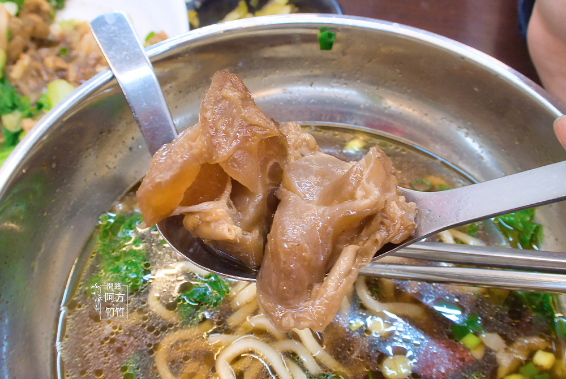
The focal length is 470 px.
Width of the braised beef tendon piece at 220,173 greater than 2 centimetres? Reply YES or NO.
=> YES
Could you tell me the width of the spoon handle at 135,77? In centimetres, please.
=> 1.3
The green vegetable at 120,252 — how wide is it in reality? In centimetres, please.
=> 2.9
Is the braised beef tendon piece at 220,173 nearer to the camera than the green vegetable at 120,252, or the other way round?
=> braised beef tendon piece
